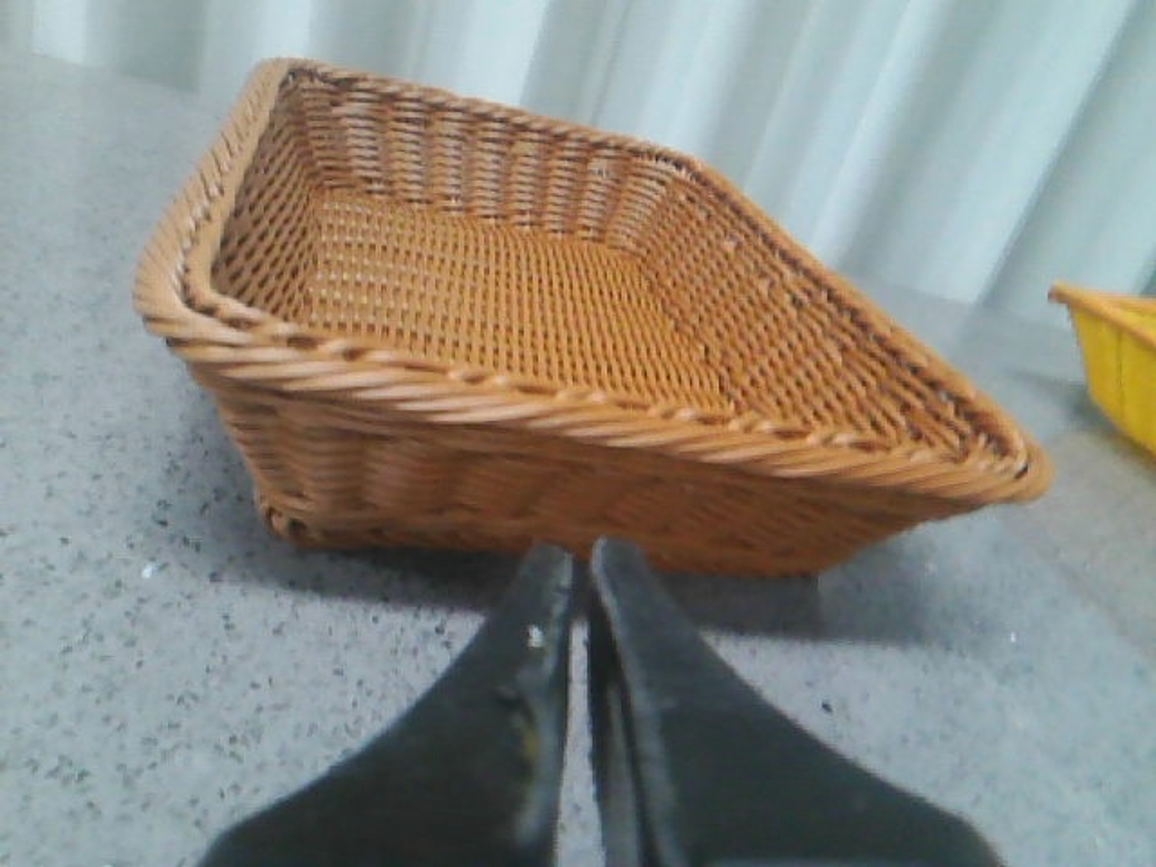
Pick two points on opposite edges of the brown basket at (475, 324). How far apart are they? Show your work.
Real size ≈ 23.1 cm
Edges: (142, 266), (1046, 467)
Size in the image = √((1046 - 142)² + (467 - 266)²) = 926 px
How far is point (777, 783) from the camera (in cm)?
6.0
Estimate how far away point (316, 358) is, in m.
0.174
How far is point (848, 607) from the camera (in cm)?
27.7
